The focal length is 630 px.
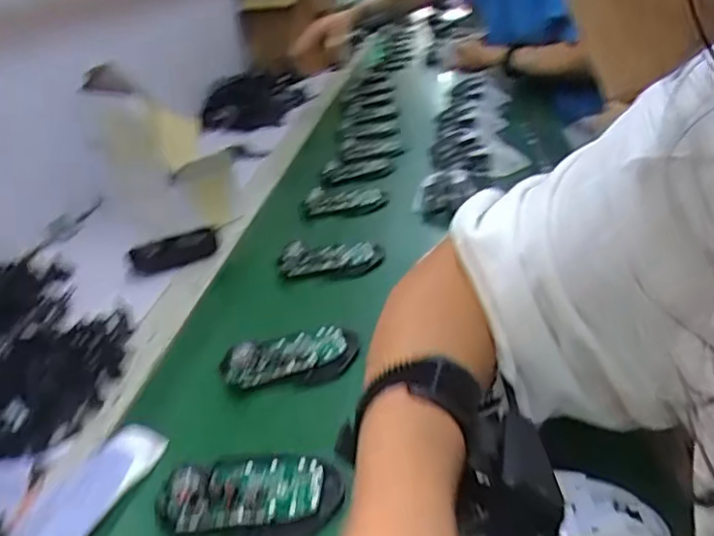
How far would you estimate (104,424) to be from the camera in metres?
0.496

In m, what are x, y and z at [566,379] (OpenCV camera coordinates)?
(0.113, 0.060, 0.340)

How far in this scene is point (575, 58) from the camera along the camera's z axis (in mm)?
1266

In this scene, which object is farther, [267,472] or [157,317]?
[157,317]

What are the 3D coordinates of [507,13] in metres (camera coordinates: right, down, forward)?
(0.331, -0.559, 1.383)

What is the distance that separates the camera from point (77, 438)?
48.2 centimetres

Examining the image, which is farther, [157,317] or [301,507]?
[157,317]

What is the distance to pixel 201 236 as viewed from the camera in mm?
783

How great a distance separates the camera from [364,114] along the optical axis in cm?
132.6

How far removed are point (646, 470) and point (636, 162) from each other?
249 millimetres

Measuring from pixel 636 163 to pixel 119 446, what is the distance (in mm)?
389

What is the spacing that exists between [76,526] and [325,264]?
0.361 m

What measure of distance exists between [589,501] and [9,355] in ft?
1.693

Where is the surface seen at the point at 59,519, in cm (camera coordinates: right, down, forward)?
(-19.4, 16.4, 41.1)

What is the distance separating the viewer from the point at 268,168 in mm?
1136

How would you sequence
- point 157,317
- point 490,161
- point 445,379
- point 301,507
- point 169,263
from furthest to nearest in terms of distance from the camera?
point 490,161
point 169,263
point 157,317
point 301,507
point 445,379

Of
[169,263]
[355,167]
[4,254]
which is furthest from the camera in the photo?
[4,254]

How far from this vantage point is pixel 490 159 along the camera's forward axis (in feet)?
2.947

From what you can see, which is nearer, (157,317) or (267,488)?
(267,488)

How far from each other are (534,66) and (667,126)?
1.146m

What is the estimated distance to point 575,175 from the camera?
308mm

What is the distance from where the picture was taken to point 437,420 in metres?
0.257

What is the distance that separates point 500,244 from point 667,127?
10.4 centimetres
